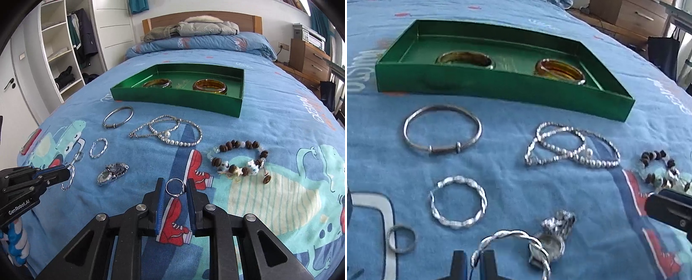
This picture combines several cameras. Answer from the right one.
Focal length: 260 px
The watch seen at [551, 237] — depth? 6.6 in
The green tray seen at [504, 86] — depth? 10.8 in
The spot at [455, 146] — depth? 8.3 in
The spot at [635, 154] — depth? 10.6 in
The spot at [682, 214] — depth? 6.0 in
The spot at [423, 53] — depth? 14.1 in
